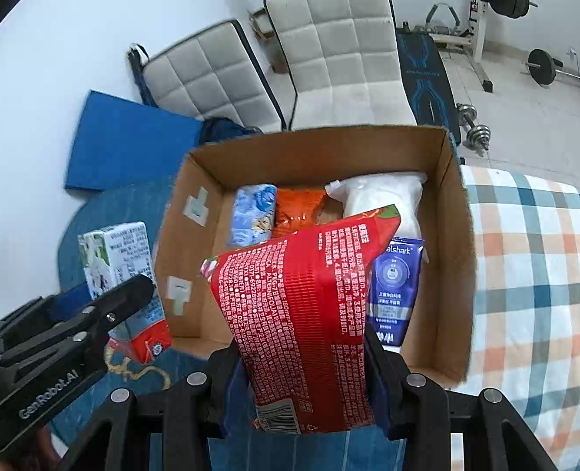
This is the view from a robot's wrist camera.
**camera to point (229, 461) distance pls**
0.29 meters

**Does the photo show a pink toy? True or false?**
false

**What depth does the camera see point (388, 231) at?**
0.09 meters

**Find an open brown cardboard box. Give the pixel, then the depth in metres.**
(455, 225), 0.25 meters

